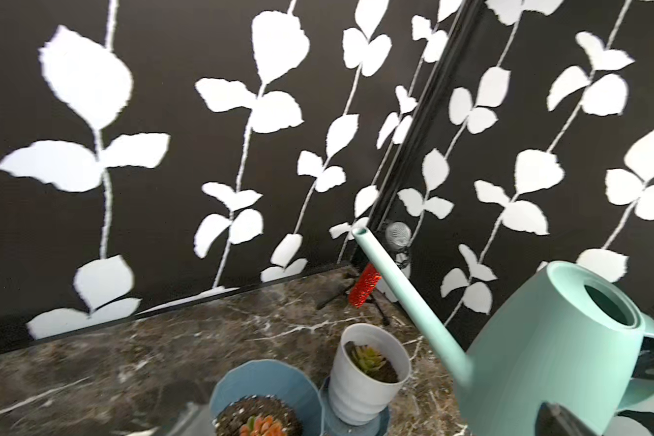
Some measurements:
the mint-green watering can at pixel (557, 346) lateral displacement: right 15 cm
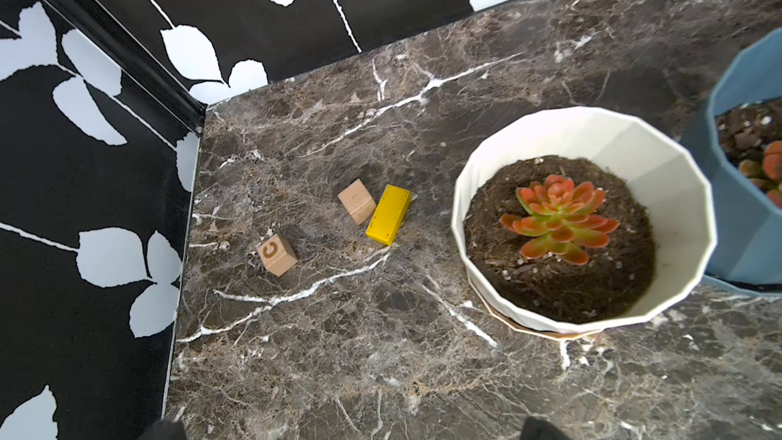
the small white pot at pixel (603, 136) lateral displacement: right 17 cm
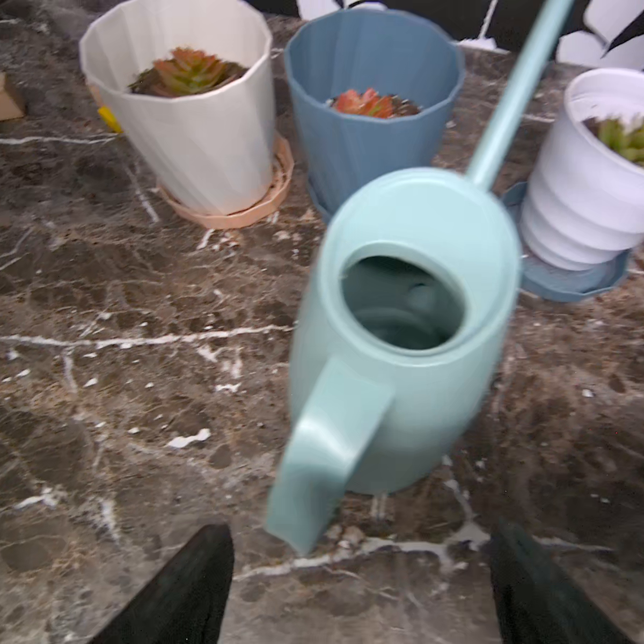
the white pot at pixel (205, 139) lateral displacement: left 12 cm
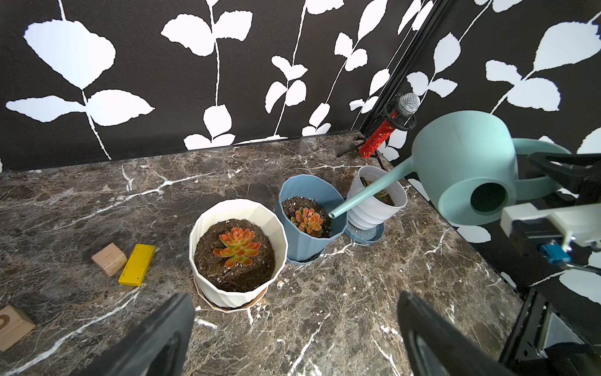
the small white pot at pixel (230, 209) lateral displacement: left 11 cm
